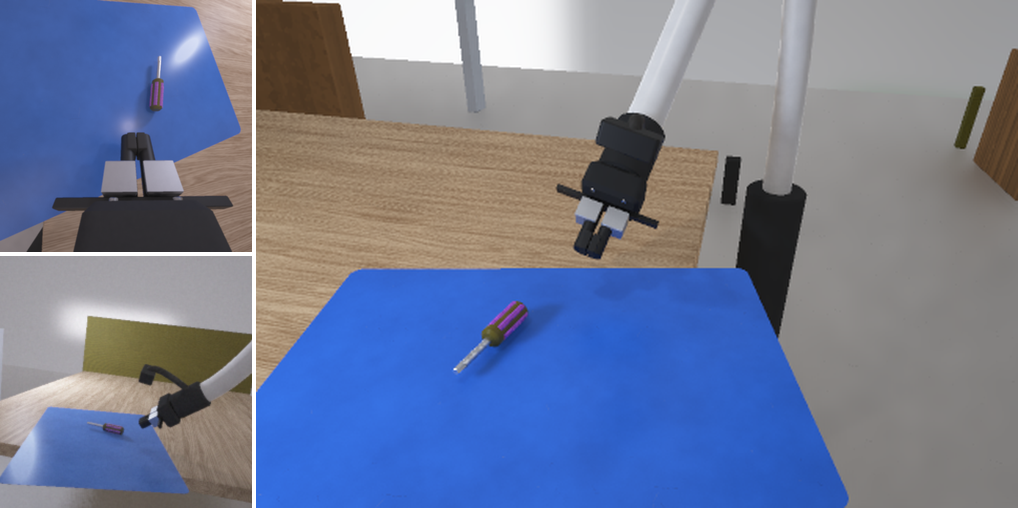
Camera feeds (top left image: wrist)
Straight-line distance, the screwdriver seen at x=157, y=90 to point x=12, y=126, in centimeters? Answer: Roughly 20.9 cm in a straight line.
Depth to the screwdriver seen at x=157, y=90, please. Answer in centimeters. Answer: About 17.3 cm.
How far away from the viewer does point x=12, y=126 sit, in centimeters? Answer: Approximately 13.4 cm.
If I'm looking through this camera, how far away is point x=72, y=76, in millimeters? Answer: About 162 mm from the camera.
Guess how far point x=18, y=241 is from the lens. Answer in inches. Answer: The camera is 22.4 in from point x=18, y=241.
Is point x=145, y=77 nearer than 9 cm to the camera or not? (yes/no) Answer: no
